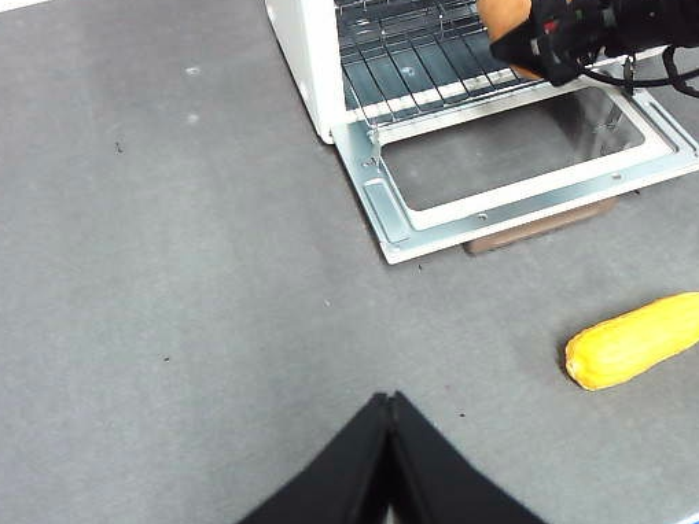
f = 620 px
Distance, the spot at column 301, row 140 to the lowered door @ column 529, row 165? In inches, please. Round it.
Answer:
~9 in.
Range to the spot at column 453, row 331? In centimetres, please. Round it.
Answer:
~49 cm.
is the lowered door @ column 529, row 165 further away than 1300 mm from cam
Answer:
No.
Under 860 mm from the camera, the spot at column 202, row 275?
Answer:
Yes.
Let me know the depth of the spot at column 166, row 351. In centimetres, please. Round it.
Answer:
~50 cm.
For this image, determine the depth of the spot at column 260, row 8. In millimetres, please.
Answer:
~743 mm.
